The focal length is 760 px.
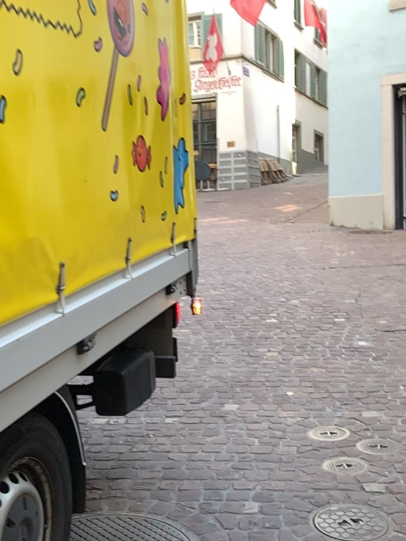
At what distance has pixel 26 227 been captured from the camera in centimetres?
194

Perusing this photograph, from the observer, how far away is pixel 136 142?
2.81 meters

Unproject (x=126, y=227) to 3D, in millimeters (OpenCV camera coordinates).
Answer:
(-278, -157, 2750)

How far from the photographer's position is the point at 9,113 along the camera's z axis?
182 cm

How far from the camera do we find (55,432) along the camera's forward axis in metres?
2.36

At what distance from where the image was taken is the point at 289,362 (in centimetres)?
492

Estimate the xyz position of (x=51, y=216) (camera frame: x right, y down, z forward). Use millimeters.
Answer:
(-416, -148, 2085)

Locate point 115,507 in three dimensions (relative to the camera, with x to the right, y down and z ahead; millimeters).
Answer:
(-346, 937, 3007)

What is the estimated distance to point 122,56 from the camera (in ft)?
8.60

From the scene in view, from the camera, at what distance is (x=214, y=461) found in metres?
3.42

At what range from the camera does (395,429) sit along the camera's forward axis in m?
3.71

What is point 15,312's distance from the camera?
6.29 feet
